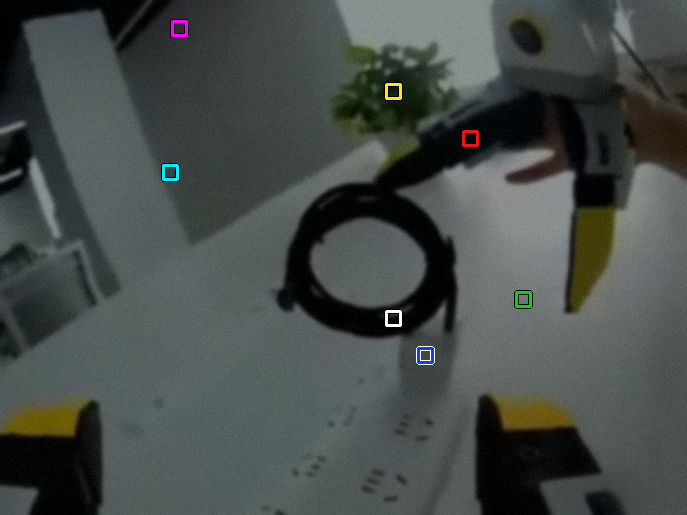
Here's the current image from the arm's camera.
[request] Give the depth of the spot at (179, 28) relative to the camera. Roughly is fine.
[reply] 2595 mm
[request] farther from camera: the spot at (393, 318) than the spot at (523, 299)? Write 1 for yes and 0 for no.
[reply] 0
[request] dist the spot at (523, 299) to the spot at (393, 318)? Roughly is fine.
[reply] 189 mm
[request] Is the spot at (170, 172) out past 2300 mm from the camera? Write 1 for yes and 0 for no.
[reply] 1
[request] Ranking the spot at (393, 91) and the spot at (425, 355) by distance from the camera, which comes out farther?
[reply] The spot at (393, 91)
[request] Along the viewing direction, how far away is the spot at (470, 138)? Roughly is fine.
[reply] 251 mm
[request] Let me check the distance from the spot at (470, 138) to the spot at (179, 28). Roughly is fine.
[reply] 3311 mm
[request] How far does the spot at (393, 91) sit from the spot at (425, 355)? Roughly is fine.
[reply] 801 mm
